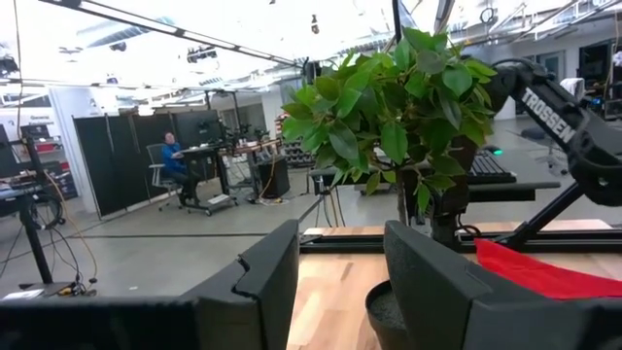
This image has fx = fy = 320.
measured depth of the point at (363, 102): 0.287 meters
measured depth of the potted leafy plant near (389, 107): 0.313 meters
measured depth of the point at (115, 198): 4.818 meters
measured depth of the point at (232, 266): 0.069 meters
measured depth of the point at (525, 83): 0.450 meters
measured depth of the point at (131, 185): 5.005 meters
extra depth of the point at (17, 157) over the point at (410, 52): 2.051 meters
